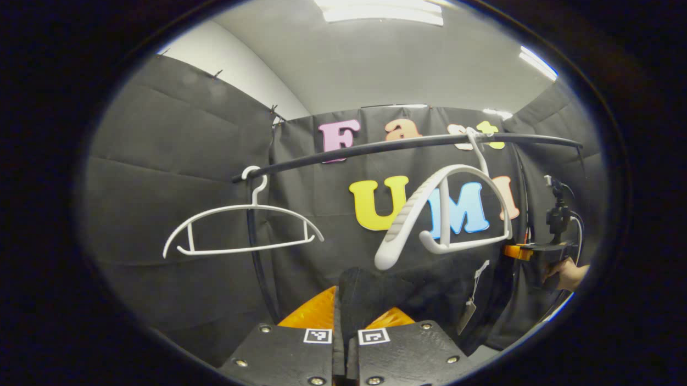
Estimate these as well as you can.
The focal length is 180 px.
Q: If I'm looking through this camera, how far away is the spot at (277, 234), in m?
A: 1.042 m.
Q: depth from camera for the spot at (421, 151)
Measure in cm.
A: Maybe 101.5 cm.
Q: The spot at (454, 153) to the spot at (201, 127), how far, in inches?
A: Looks like 58.4 in.
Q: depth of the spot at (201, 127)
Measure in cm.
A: Its depth is about 61.4 cm.
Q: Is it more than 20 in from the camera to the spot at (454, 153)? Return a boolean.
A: true
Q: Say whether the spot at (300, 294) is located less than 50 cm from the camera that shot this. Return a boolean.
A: false
